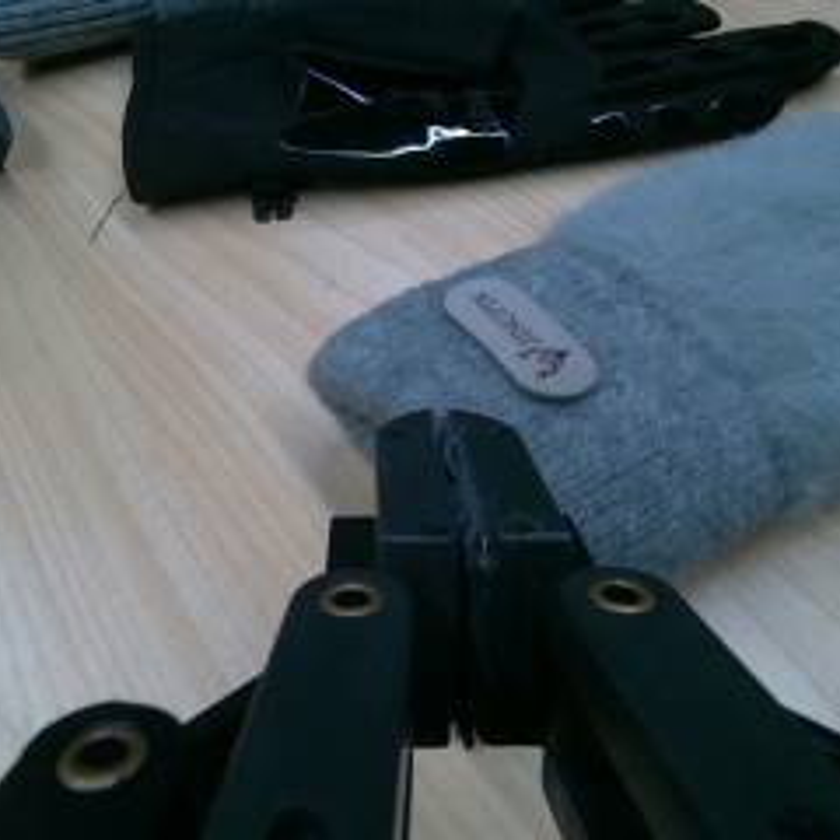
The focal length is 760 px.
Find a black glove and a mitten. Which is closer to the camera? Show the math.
Black glove: at (348, 92), depth ≈ 23.3 cm
Mitten: at (824, 302), depth ≈ 14.9 cm
Compare the depths: 14.9 < 23.3
Answer: mitten
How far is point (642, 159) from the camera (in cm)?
22.5
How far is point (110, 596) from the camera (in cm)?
16.2
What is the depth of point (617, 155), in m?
0.23
